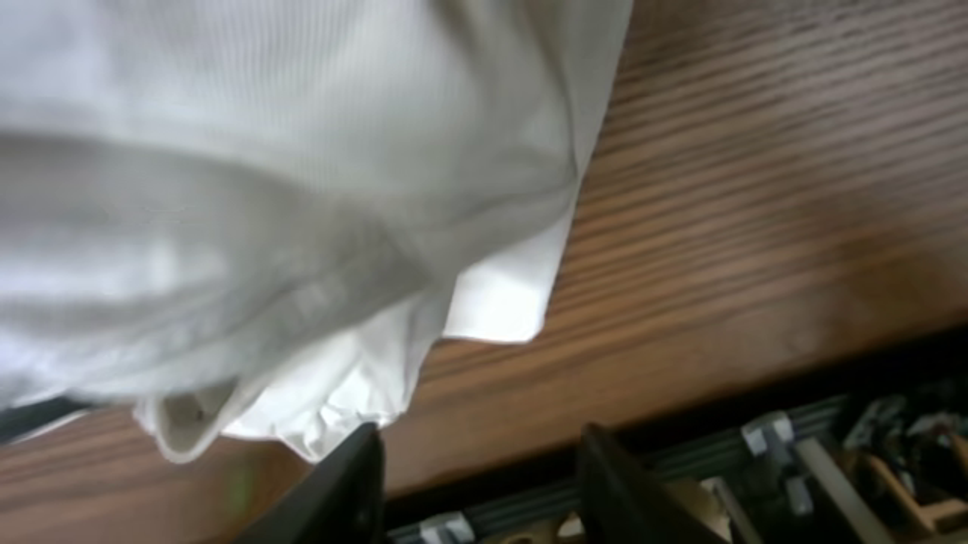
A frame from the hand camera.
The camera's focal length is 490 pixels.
> From the wrist camera's point of view, how high or low is the white cloth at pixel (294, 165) relative to the gripper's aim?
up by 3.9cm
> Tell me how much farther the gripper must advance to line up with the white cloth.
about 6.5cm
> so is the white cloth left of the tool tip or what
yep
